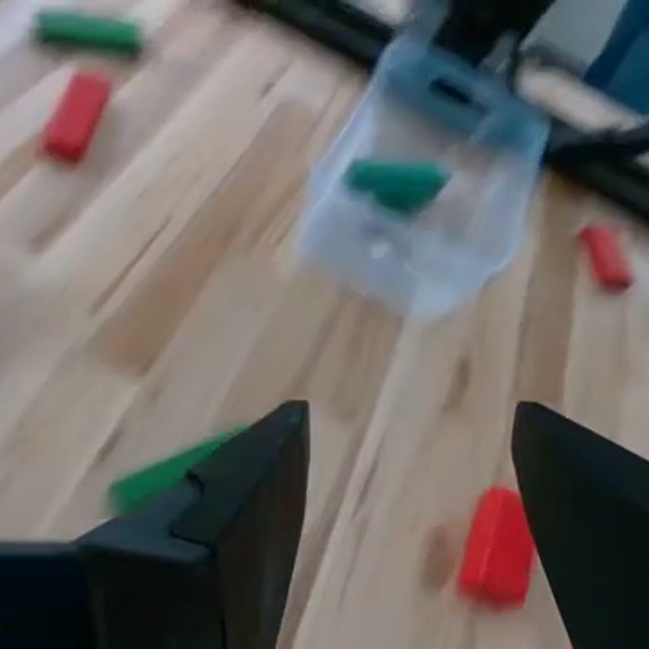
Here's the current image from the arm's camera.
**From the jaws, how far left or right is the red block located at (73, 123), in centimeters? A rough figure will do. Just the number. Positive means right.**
-21

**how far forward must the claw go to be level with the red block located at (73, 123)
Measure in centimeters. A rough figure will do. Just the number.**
31

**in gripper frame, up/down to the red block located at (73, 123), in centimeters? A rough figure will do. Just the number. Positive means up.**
5

